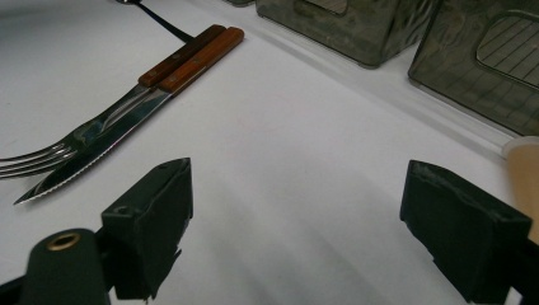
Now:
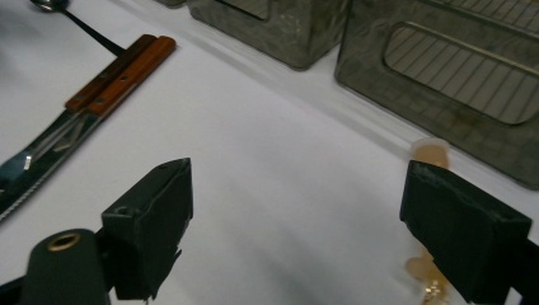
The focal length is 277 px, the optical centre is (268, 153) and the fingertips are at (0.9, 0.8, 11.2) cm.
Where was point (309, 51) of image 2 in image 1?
[383, 48]
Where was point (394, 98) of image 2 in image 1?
[477, 99]
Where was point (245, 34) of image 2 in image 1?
[315, 31]
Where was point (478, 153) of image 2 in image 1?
out of view
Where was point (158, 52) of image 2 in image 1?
[227, 41]
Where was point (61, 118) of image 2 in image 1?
[134, 91]
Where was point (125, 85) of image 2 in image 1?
[196, 66]
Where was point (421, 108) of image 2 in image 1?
[509, 110]
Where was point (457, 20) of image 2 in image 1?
out of view
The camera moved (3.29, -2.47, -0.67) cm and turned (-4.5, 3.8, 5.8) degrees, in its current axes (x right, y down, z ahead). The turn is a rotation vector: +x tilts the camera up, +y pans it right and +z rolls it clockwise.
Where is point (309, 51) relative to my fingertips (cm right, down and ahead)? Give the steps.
Match in image 1: (383, 48)
Lens distortion: small
Corrected for the turn = (383, 48) rotated by (4.5, -3.8, -5.8) degrees = (353, 15)
Shift in x = 353 - 309 = 44 px
Pixels from centre = 353 - 268 = 85 px
Depth = (focal length * move right - pixels from centre * move ahead) / shift = (277 * 3.29 - 85 * (-0.67)) / 44 = (911.33 - (-56.95)) / 44 = 968.28 / 44 = 22.0 cm
Right of the camera = (x - centre x) * depth / focal length = (309 - 268) * 22.0 / 277 = 3.3 cm
Down from the camera = (y - centre y) * depth / focal length = (51 - 153) * 22.0 / 277 = -8.1 cm
From the fingertips = (right, down, depth) - fingertips = (3.3, -8.1, 22.0) - (0.9, 0.8, 11.2) = (2.4, -8.9, 10.8) cm
Between the fingers? no
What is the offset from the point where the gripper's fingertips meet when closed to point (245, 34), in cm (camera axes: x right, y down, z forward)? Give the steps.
Match in image 1: (315, 31)
Lens distortion: small
Corrected for the turn = (315, 31) rotated by (4.5, -3.8, -5.8) degrees = (284, 2)
Shift in x = 284 - 245 = 39 px
Pixels from centre = 284 - 268 = 16 px
Depth = (focal length * move right - pixels from centre * move ahead) / shift = (277 * 3.29 - 16 * (-0.67)) / 39 = (911.33 - (-10.72)) / 39 = 922.05 / 39 = 23.6 cm
Right of the camera = (x - centre x) * depth / focal length = (245 - 268) * 23.6 / 277 = -2.0 cm
Down from the camera = (y - centre y) * depth / focal length = (34 - 153) * 23.6 / 277 = -10.1 cm
From the fingertips = (right, down, depth) - fingertips = (-2.0, -10.1, 23.6) - (0.9, 0.8, 11.2) = (-2.9, -10.9, 12.4) cm
Between the fingers? no
